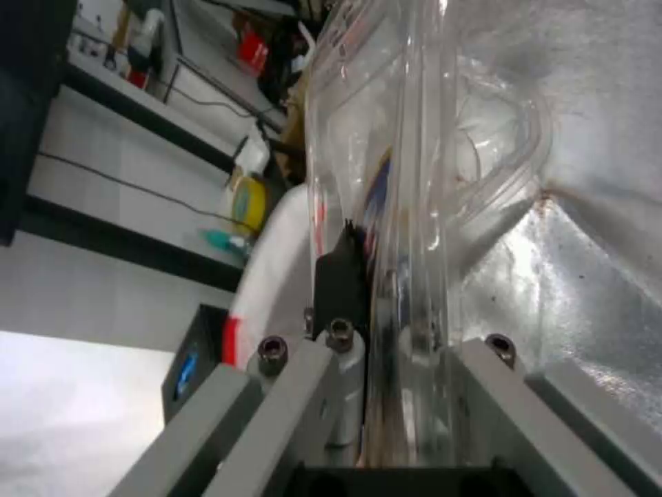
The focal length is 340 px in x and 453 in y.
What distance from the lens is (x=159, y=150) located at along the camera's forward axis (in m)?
1.20

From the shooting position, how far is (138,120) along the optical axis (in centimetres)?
114.6

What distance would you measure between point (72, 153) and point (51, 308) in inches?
16.01

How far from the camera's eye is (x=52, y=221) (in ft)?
2.10

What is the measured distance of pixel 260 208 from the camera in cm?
99.4

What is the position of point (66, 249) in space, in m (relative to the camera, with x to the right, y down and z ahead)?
(-0.598, 0.003, 0.748)

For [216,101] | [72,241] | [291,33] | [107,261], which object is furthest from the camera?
[291,33]

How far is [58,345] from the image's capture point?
2.116 feet

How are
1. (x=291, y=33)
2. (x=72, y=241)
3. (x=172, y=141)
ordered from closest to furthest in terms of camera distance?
1. (x=72, y=241)
2. (x=172, y=141)
3. (x=291, y=33)

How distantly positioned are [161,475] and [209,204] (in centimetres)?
123.7

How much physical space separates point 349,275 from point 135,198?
1060mm

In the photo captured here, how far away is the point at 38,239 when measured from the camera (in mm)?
715

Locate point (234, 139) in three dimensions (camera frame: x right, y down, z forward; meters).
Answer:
(-0.467, -0.394, 1.616)

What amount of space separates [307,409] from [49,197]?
98.2 centimetres

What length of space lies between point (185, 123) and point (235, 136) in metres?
0.33

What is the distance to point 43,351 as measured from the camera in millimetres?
636

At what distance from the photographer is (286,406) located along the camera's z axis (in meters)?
0.07

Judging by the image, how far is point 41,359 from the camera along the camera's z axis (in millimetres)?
643

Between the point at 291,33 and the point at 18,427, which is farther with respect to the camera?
the point at 291,33

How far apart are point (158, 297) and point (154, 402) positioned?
0.20 m

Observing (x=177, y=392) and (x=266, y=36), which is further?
(x=266, y=36)

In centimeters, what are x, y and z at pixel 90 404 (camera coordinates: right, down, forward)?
(-55.6, 27.2, 76.6)
